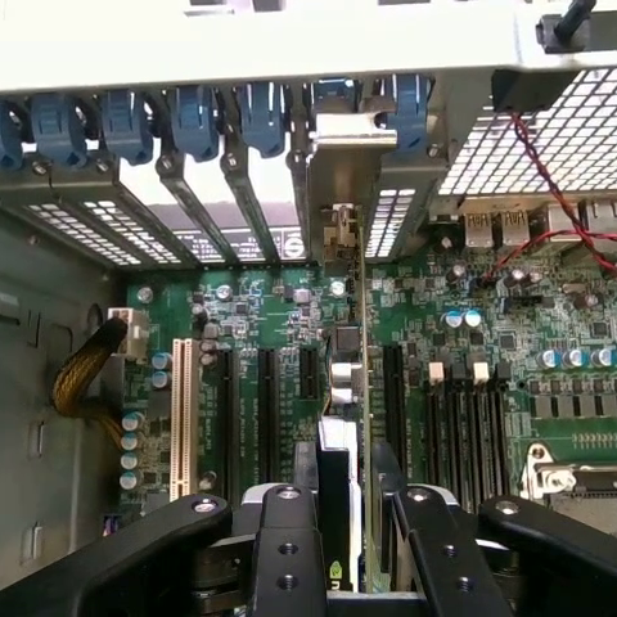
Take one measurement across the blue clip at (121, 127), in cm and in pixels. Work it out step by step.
Actual span ≈ 1.3 cm
Opposite edges: (103, 130), (148, 124)
Span in the image = √((148 - 103)² + (130 - 124)²) = 45 px
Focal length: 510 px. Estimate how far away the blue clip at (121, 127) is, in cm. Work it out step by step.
Depth = focal length × actual span / span in the image = 510 × 1.3 / 45 = 14.7 cm
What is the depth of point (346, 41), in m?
0.114
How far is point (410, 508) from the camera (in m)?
0.103
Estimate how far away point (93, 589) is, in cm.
7.7
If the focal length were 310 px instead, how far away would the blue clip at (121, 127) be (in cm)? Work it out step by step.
Depth = focal length × actual span / span in the image = 310 × 1.3 / 45 = 9.0 cm
